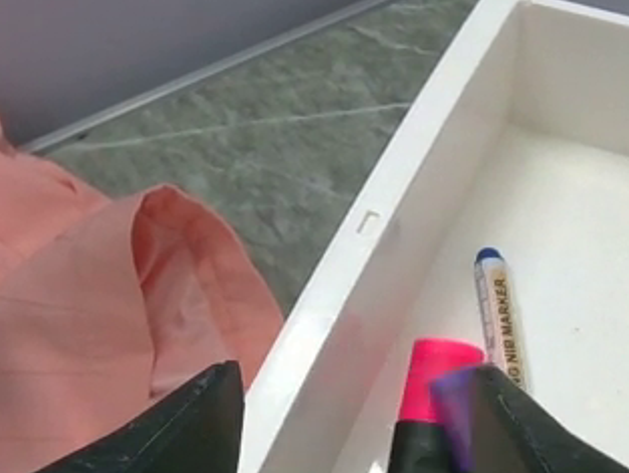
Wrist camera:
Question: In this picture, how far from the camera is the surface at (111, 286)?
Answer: 43.4 cm

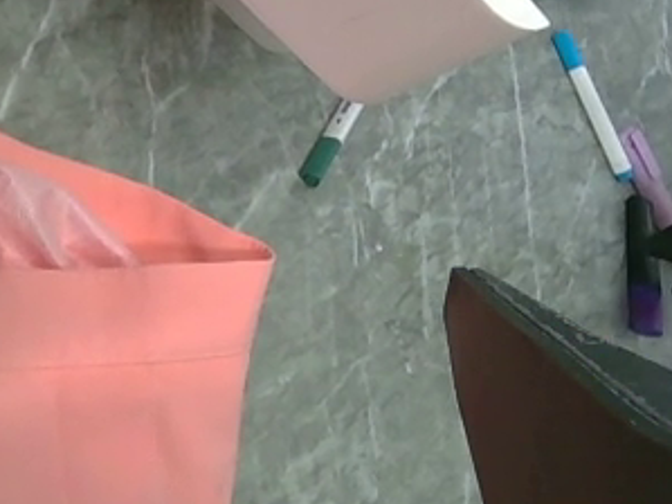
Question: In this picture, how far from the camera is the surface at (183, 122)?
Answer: 44.6 cm

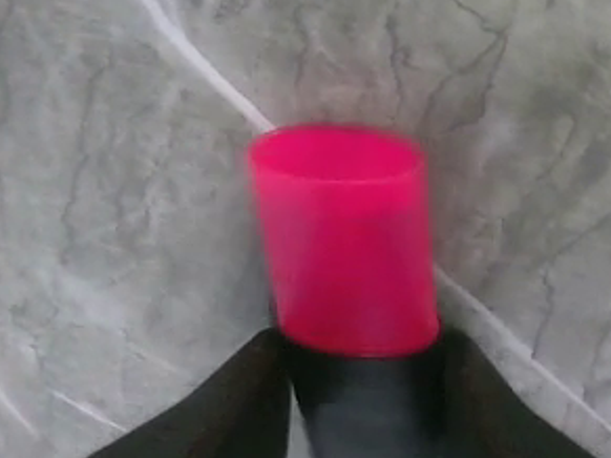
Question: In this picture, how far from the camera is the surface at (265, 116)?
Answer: 12.7 cm

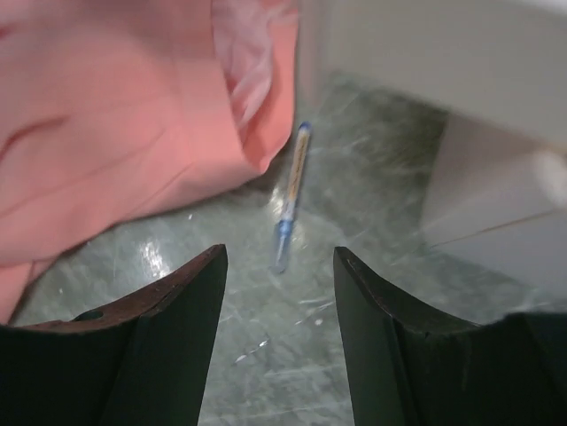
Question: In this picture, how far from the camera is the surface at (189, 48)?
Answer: 32.0 cm

